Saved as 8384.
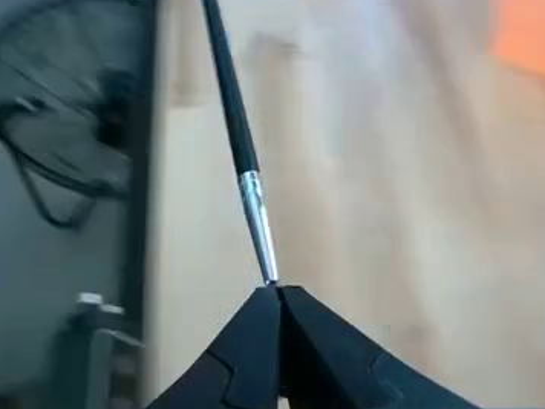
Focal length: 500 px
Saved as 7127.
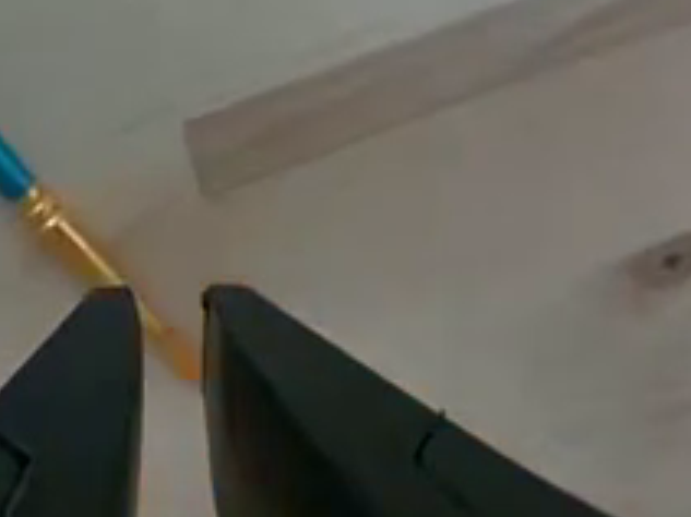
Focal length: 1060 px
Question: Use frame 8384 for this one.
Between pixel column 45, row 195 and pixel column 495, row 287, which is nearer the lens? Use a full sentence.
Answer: Measured from the camera, the closer of pixel column 495, row 287 and pixel column 45, row 195 is pixel column 495, row 287.

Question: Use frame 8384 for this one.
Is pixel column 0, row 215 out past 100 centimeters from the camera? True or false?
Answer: true

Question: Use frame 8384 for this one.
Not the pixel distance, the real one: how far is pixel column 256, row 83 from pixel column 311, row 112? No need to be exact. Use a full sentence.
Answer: A string stretched from pixel column 256, row 83 to pixel column 311, row 112 would measure 5 centimeters.

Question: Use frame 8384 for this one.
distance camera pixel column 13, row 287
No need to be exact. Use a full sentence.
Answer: Pixel column 13, row 287 sits 124 centimeters from the camera.

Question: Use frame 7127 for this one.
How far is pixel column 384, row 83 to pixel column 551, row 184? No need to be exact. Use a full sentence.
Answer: Pixel column 384, row 83 and pixel column 551, row 184 are 3 centimeters apart.

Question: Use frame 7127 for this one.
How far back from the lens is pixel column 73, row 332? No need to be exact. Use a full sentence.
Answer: From where the picture was taken, pixel column 73, row 332 is about 9 centimeters away.

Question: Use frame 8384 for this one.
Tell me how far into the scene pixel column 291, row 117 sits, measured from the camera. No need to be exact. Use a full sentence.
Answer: The image puts pixel column 291, row 117 at a depth of 32 centimeters.

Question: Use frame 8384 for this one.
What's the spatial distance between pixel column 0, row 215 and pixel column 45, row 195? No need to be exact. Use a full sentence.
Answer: Taking depth into account, pixel column 0, row 215 and pixel column 45, row 195 are 18 centimeters apart.

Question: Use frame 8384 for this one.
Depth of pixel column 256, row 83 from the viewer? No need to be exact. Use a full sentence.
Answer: Along the camera's viewing axis, pixel column 256, row 83 is 34 centimeters out.

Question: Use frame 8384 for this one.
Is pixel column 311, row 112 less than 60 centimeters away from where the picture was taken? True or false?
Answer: true

